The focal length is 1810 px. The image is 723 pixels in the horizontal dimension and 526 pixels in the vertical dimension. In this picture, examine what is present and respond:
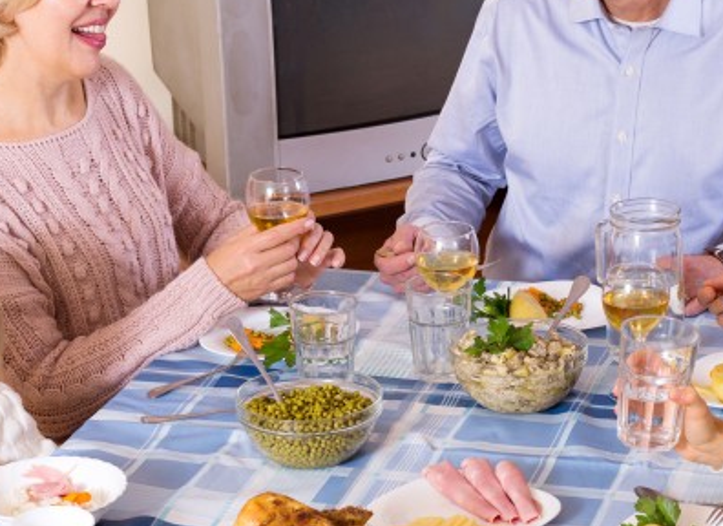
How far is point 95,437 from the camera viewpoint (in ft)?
7.67

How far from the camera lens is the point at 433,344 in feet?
8.19

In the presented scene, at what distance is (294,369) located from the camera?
251 cm

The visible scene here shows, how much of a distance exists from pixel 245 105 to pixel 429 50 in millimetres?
497

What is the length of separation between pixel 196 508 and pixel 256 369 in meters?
0.40

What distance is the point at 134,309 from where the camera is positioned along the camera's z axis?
2895mm

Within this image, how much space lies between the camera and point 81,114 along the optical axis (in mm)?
2999

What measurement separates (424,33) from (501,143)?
906mm

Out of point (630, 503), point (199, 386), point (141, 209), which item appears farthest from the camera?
point (141, 209)

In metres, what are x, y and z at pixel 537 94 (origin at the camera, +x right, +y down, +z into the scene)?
(0.32, -0.31, 3.28)

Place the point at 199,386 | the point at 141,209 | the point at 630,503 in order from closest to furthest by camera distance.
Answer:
the point at 630,503, the point at 199,386, the point at 141,209

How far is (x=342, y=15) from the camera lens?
163 inches

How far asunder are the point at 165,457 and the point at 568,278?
124 cm

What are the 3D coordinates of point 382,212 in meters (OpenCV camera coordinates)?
(0.05, -0.13, 4.57)

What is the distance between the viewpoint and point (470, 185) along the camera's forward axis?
339 cm

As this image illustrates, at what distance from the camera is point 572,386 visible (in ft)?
7.92

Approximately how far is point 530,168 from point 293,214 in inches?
31.3

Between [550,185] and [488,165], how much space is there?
0.54 ft

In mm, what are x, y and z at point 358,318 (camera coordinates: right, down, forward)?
(-4, 85, 2760)

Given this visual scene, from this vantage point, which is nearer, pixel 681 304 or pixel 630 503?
pixel 630 503

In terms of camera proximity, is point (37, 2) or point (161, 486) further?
point (37, 2)

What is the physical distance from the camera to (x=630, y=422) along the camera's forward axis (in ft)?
7.02

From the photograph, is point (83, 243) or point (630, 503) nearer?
point (630, 503)
